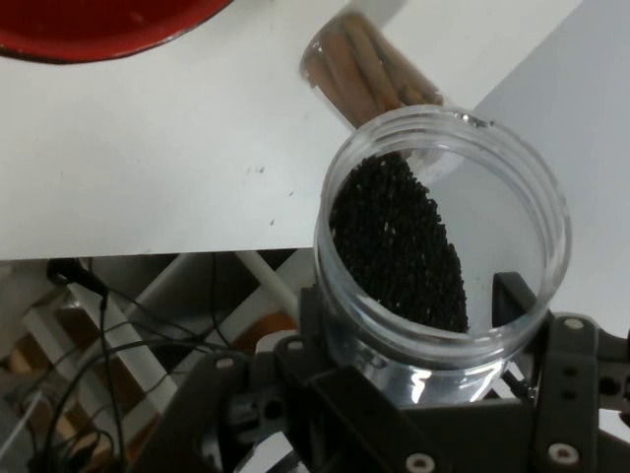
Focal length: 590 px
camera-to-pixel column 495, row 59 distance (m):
0.72
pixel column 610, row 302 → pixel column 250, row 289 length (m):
0.83
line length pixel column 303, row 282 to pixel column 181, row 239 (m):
0.81
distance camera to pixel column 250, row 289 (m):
1.46
